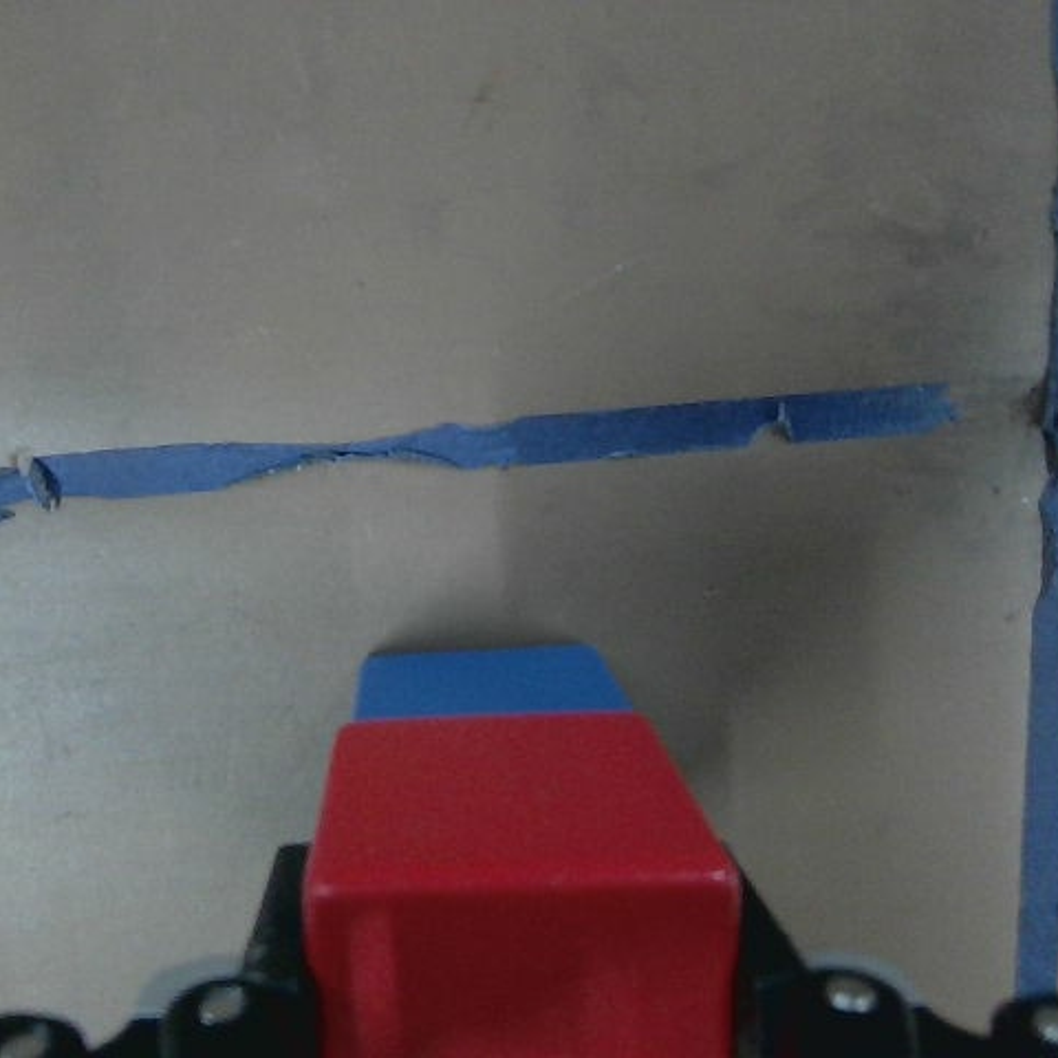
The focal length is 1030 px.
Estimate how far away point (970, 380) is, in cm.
20.7
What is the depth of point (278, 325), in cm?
20.3
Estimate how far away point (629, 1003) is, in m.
0.113
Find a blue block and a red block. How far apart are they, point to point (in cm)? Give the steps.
Blue block: pixel (486, 686), depth: about 19.5 cm
Red block: pixel (519, 882), depth: about 11.6 cm
Offset in the image plane: about 1.0 cm
Depth offset = 19.5 - 11.6 = 7.9 cm
Straight-line distance = sqrt(offset in the image plane^2 + depth offset^2) = sqrt(1.0^2 + 7.9^2) = 8.0 cm
